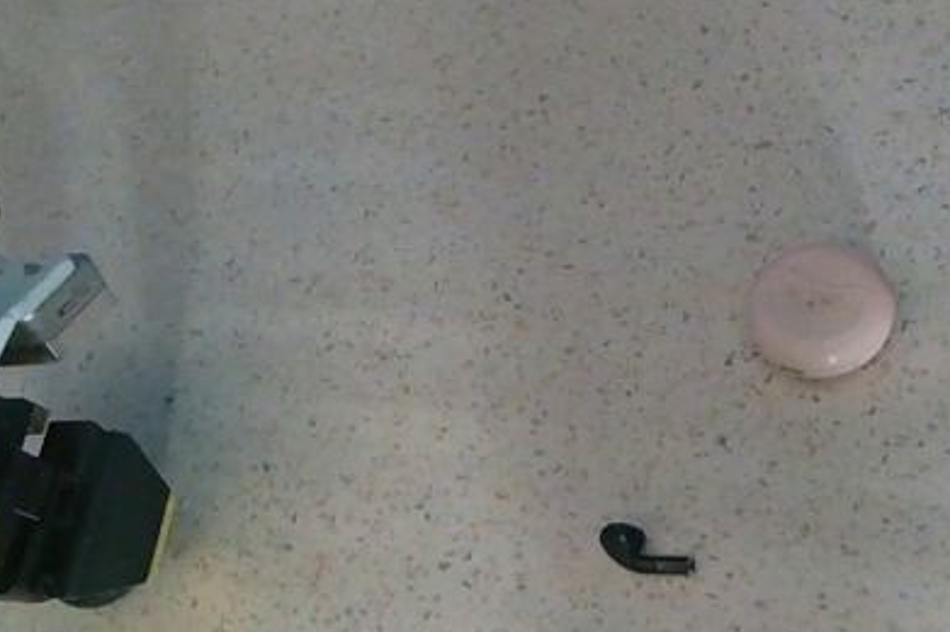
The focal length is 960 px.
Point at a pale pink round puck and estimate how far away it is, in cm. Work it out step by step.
Position in the image: (820, 302)
Edges: (749, 311), (895, 311)
Apparent size = 895 - 749 = 146 px
Real size ~ 4.8 cm
Depth = focal length * real size / apparent size = 960 * 4.8 / 146 = 31.6 cm
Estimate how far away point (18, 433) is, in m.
0.309
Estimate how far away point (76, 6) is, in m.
0.639
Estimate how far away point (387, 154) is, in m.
0.461
